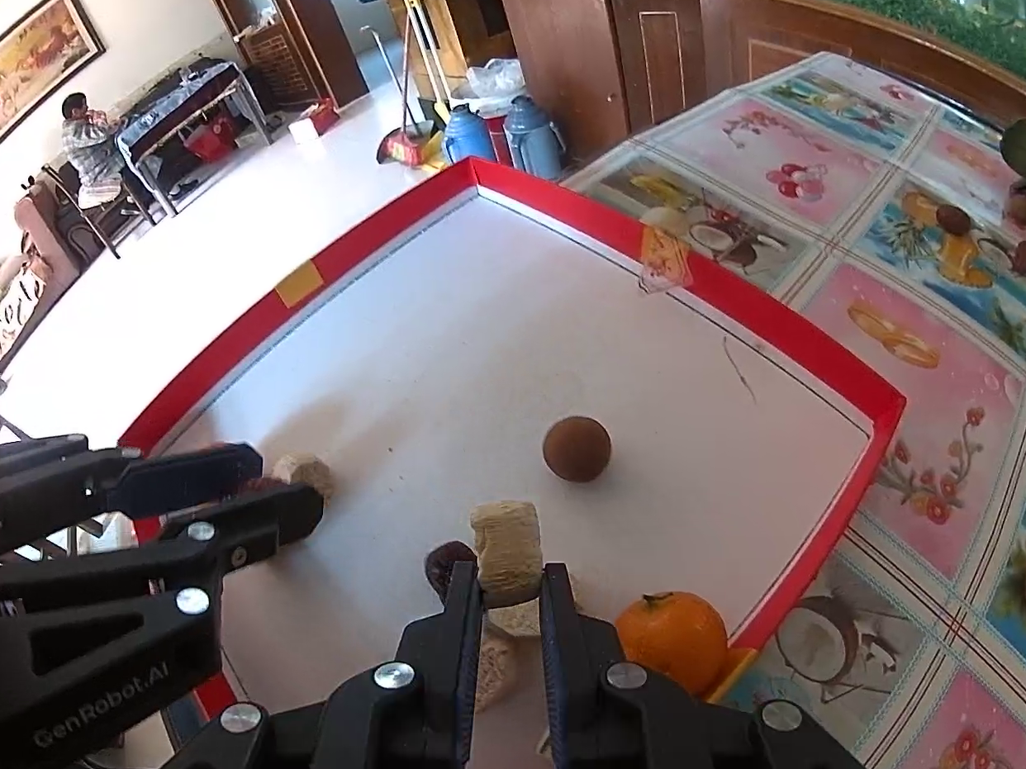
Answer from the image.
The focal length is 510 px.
What distance is the beige chunk at pixel (507, 541) from the camera at?
(1) 5.5 cm
(2) 3.8 cm
(3) 11.4 cm
(4) 7.9 cm
(3) 11.4 cm
What is the longest measurement of the beige chunk at pixel (507, 541)? Measure in cm.
2.4 cm.
Depth reading at the shallow red-rimmed white tray at pixel (484, 310)?
(1) 13.8 cm
(2) 4.9 cm
(3) 8.2 cm
(4) 23.2 cm
(4) 23.2 cm
What would you say the width of the beige chunk at pixel (507, 541) is? Measure in cm.
1.4 cm.
